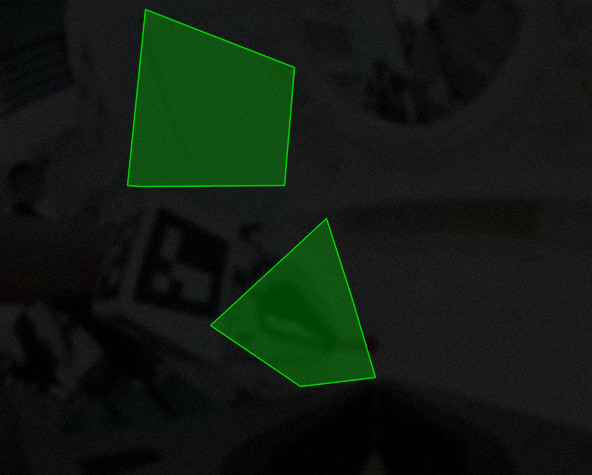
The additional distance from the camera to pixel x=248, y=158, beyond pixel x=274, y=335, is 0.65 m.
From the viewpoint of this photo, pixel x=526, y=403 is 0.11 m away.
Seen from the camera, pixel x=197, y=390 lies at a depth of 1.44 m.
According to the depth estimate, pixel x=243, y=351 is 0.18 m from the camera.
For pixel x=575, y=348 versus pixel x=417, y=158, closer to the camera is pixel x=575, y=348.
